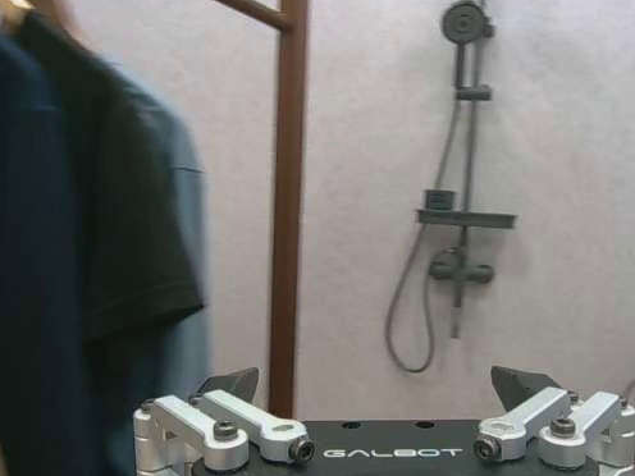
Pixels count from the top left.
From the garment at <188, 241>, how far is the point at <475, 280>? 126.1 centimetres
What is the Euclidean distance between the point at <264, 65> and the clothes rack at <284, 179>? 98.7 centimetres
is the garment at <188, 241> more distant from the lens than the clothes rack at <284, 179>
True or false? False
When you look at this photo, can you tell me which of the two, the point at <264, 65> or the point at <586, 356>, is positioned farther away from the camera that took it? The point at <264, 65>
